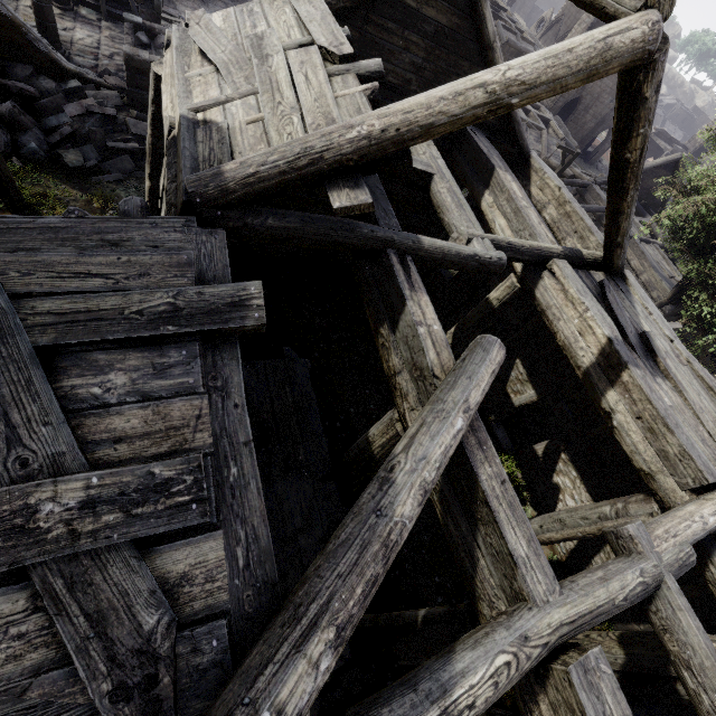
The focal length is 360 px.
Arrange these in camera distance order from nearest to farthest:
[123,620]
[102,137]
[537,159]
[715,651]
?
[123,620], [715,651], [537,159], [102,137]

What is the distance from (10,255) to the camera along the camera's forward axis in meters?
3.04

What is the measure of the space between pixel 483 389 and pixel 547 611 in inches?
77.9

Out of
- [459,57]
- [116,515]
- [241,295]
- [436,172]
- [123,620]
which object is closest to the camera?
[123,620]

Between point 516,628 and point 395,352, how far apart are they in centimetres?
294

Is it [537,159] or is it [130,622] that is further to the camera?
[537,159]

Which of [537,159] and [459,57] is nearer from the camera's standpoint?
[459,57]

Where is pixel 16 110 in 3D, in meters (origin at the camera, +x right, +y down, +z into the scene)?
(-9.21, -6.68, 9.65)

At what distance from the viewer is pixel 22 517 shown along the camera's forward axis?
209 centimetres

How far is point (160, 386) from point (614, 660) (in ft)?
27.6

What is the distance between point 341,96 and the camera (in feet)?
15.3

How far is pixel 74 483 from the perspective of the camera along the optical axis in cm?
222

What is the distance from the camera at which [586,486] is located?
9164 millimetres

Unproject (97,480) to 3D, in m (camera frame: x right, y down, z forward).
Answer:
(-1.64, 0.77, 2.26)

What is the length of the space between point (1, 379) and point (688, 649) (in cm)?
639

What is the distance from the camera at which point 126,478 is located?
7.59 feet

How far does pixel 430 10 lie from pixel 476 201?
3.72 meters

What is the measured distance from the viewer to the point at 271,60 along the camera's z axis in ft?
15.6

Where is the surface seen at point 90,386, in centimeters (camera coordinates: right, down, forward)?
(-199, 21, 266)

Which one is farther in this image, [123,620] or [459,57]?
[459,57]

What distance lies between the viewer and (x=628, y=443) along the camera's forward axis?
590 cm

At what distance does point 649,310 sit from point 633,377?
115 inches

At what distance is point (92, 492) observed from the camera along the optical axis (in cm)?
223
